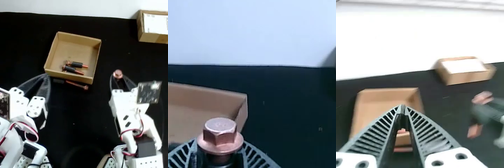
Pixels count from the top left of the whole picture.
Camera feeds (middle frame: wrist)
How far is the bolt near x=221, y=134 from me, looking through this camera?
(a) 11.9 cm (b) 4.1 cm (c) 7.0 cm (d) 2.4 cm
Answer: a
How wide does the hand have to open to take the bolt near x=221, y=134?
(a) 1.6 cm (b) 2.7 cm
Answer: a
